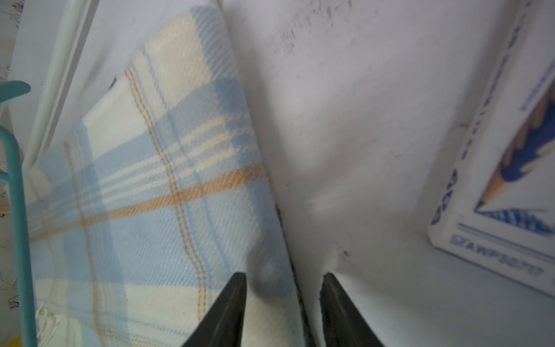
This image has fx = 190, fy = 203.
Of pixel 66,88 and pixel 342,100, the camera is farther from pixel 66,88.
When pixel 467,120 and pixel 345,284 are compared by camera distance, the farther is pixel 345,284.
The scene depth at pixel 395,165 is 8.7 centimetres.
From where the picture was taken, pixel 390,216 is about 8.9 centimetres away.
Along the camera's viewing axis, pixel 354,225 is 9.7 centimetres out.
